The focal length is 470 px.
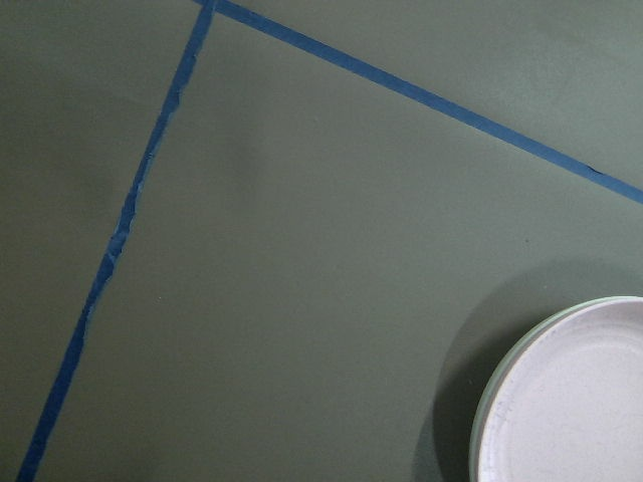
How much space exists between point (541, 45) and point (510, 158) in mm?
90

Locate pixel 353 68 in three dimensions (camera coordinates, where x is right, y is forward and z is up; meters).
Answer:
(0.022, 0.323, 0.121)

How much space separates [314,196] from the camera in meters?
0.32

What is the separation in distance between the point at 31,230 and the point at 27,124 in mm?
67

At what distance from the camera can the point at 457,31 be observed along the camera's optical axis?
1.108 feet

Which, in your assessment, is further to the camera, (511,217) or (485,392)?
(511,217)

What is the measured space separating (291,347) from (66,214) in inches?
6.63

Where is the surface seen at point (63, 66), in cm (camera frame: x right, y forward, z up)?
(-16.4, 29.7, 11.3)

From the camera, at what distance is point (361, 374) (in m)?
0.33

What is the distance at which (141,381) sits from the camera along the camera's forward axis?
0.987ft

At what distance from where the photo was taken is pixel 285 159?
1.037 ft

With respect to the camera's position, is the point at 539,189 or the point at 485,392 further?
the point at 539,189

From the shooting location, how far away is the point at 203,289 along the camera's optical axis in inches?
12.12

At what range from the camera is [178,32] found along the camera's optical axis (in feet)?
1.00

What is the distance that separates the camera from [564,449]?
338 mm

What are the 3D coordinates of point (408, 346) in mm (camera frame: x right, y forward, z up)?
(61, 332, -73)

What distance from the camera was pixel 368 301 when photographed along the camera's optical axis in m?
0.33

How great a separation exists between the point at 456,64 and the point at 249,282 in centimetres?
21.5

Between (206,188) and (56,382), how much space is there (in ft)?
0.50

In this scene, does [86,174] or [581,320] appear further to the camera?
[581,320]

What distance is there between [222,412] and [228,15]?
0.26 metres
